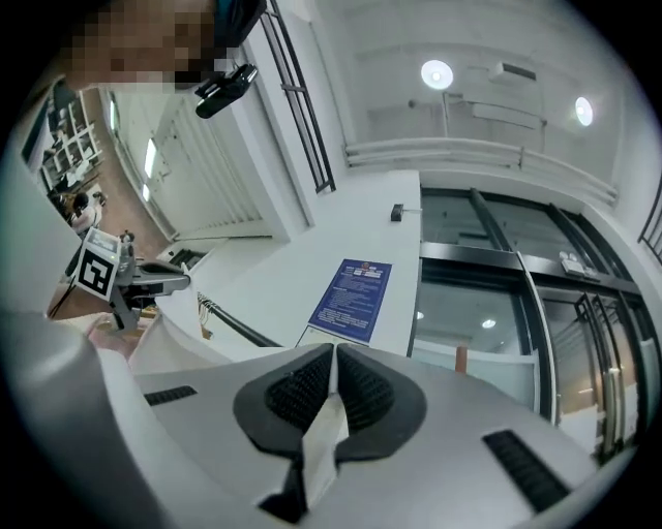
Which is more close to camera, the point at [424, 218] or the point at [269, 214]? the point at [269, 214]
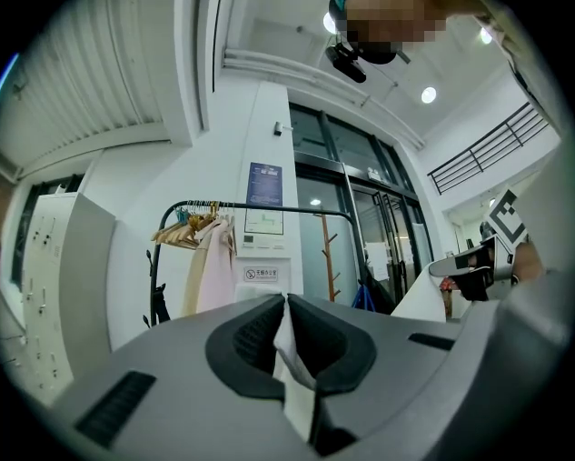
Which is more close to camera, the point at [272, 235] or the point at [300, 136]? the point at [272, 235]
